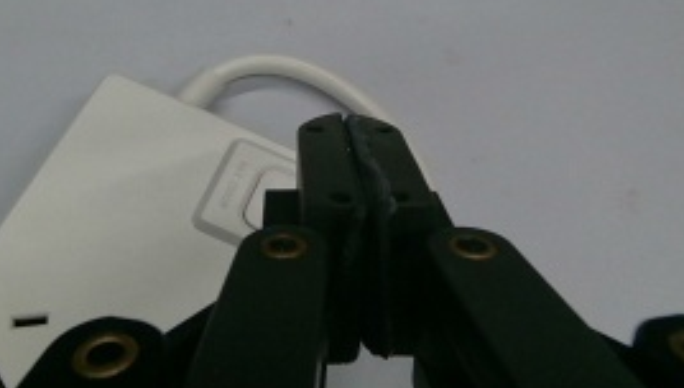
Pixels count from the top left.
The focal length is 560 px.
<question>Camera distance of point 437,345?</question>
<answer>I'd estimate 7.7 centimetres.</answer>
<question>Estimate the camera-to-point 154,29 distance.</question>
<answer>Maybe 19.0 centimetres.</answer>
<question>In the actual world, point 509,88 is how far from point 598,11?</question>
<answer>It's about 6.4 centimetres.</answer>
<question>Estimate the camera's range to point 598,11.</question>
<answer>Around 23.7 centimetres.</answer>
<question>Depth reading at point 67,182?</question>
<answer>Estimated at 14.0 centimetres.</answer>
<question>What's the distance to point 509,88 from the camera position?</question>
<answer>Its depth is about 21.1 centimetres.</answer>
